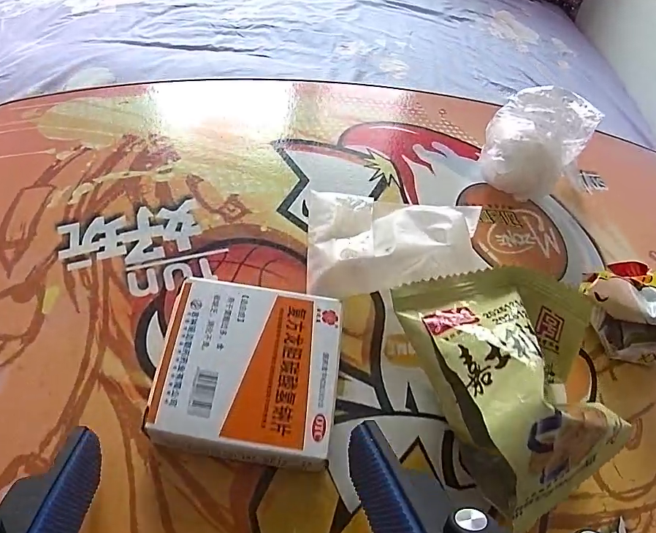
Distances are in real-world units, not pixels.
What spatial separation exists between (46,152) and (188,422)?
0.15m

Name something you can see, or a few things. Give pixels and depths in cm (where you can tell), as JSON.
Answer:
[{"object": "purple sheet", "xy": [156, 5], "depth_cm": 77.3}, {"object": "green snack bag", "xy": [500, 377], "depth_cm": 10.8}, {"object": "clear plastic bag", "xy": [532, 144]}, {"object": "orange-and-white medicine box", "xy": [244, 377], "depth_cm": 11.6}, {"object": "yellow wrapper", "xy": [642, 319]}, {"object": "white crumpled wrapper", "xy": [375, 239], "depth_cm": 15.6}]

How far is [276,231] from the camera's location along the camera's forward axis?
17.0 centimetres

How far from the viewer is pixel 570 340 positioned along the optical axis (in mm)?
129

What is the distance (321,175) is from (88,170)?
10.2 centimetres

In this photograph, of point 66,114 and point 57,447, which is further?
point 66,114

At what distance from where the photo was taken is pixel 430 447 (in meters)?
0.13

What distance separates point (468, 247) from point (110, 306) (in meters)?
0.12

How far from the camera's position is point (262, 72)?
2.192ft

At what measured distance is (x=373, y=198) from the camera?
0.19m

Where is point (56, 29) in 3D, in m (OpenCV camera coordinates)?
(-0.498, -0.494, 0.680)

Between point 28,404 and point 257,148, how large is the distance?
0.14 metres

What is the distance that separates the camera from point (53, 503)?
0.223ft

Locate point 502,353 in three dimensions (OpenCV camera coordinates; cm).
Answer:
(4.8, 2.2, 11.3)

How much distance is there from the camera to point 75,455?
0.09 metres

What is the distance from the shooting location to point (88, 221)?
0.512ft

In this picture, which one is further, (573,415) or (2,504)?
(573,415)

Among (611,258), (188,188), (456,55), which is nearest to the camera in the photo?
(188,188)
